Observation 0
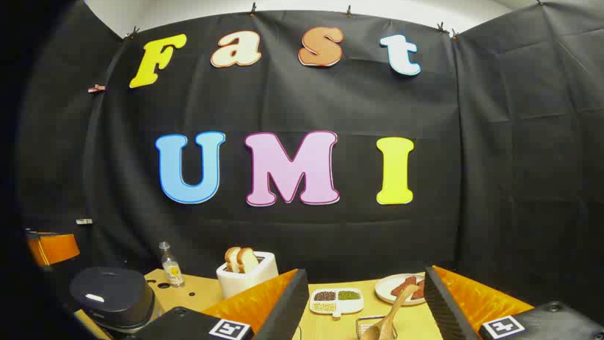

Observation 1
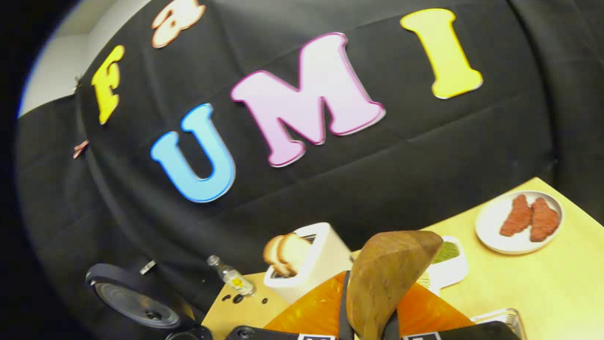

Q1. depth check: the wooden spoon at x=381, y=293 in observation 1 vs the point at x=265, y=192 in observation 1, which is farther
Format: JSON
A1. {"answer": "point at x=265, y=192 in observation 1"}

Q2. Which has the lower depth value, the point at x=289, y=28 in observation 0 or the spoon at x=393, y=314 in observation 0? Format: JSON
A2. {"answer": "spoon at x=393, y=314 in observation 0"}

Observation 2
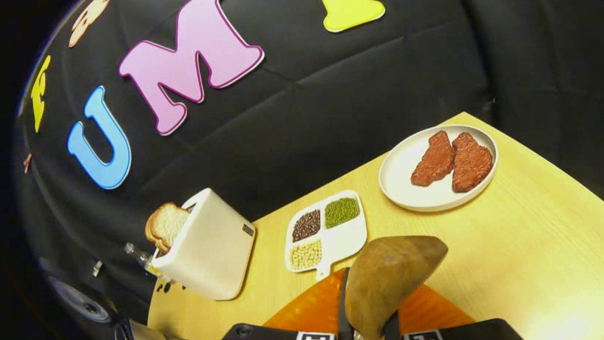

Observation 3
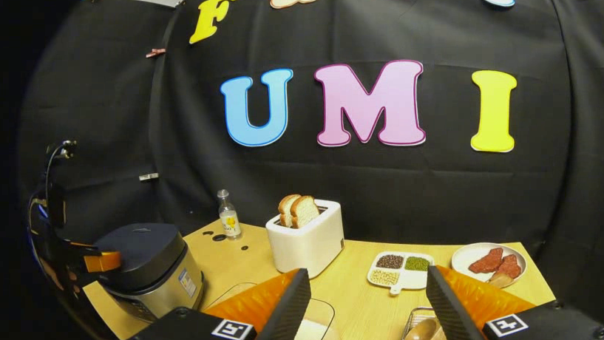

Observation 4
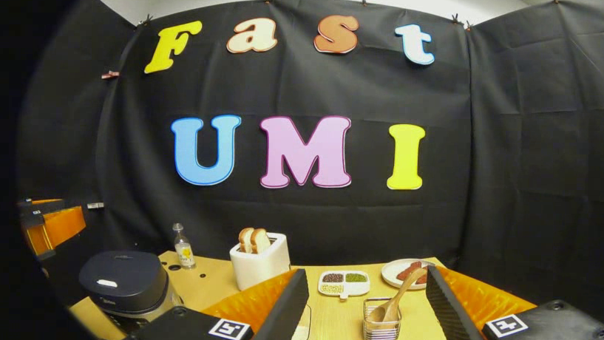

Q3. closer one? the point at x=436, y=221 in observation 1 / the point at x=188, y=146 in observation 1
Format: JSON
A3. {"answer": "point at x=436, y=221 in observation 1"}

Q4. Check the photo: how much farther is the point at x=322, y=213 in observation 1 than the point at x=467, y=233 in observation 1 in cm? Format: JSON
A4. {"answer_cm": 32.7}

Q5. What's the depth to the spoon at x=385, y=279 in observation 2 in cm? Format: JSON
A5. {"answer_cm": 7.7}

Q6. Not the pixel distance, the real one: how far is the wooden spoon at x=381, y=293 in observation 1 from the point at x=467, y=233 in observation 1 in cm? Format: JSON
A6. {"answer_cm": 53.1}

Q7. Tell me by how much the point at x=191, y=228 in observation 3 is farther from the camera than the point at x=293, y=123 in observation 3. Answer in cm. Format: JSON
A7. {"answer_cm": 33.7}

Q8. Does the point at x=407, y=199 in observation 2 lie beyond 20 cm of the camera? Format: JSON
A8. {"answer": true}

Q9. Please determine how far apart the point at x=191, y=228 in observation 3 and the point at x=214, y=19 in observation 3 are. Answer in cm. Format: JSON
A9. {"answer_cm": 125.9}

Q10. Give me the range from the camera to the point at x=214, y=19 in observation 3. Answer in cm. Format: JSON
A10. {"answer_cm": 92.2}

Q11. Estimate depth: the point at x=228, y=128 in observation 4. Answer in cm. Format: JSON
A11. {"answer_cm": 100.4}

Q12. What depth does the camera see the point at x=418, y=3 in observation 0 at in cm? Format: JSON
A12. {"answer_cm": 101.6}

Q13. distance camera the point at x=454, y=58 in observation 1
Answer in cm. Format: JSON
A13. {"answer_cm": 49.8}

